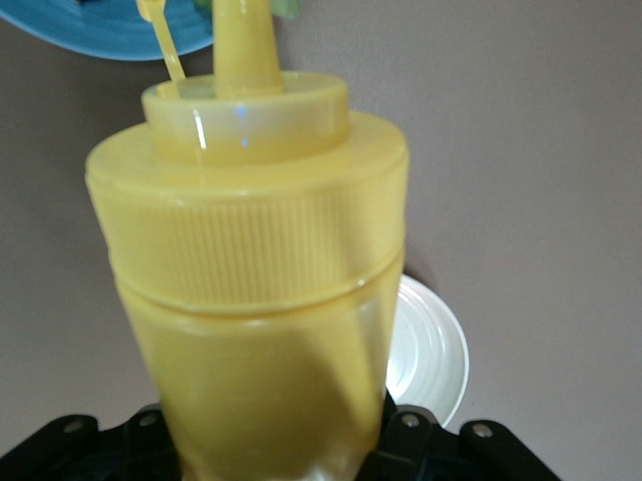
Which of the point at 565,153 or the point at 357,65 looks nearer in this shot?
the point at 357,65

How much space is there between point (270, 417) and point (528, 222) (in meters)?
0.254

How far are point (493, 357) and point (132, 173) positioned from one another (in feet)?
1.063

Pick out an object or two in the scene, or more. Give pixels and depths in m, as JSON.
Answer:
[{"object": "yellow squeeze bottle", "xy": [251, 271], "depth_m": 0.078}]

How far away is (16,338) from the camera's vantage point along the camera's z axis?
10.73 inches

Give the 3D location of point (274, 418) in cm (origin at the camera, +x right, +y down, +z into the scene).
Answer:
(-1.2, 4.1, 9.1)

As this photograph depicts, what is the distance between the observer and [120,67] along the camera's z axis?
0.218 meters

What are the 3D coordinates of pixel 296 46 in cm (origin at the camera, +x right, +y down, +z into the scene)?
(-1.6, -11.3, 22.3)

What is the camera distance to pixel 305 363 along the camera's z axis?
0.292 feet

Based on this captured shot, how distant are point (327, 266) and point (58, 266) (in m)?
0.246

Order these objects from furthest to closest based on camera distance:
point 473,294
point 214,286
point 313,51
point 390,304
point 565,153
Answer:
1. point 473,294
2. point 565,153
3. point 313,51
4. point 390,304
5. point 214,286

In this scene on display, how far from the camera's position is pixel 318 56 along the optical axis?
22.6cm

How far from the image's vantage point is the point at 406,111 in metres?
0.242

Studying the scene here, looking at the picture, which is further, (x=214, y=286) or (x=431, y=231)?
(x=431, y=231)

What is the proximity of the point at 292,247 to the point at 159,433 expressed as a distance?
2.75 inches

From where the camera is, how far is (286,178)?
8.1cm

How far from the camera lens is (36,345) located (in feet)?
0.906

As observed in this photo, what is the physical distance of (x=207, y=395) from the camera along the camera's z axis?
0.290ft
